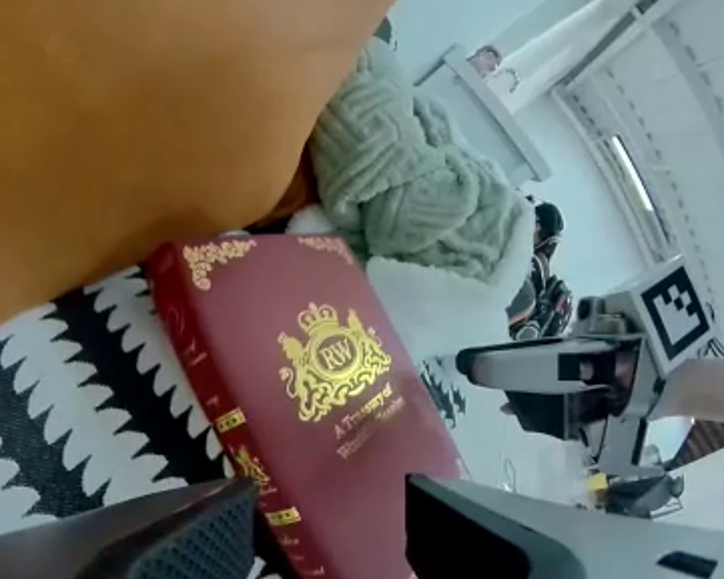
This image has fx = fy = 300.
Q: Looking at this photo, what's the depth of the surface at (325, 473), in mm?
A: 159
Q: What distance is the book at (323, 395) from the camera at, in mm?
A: 185
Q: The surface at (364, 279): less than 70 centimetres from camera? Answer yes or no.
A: yes
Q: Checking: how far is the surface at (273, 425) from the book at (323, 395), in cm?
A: 4.1
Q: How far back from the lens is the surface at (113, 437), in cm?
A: 13.0
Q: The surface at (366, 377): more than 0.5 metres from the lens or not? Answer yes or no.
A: no
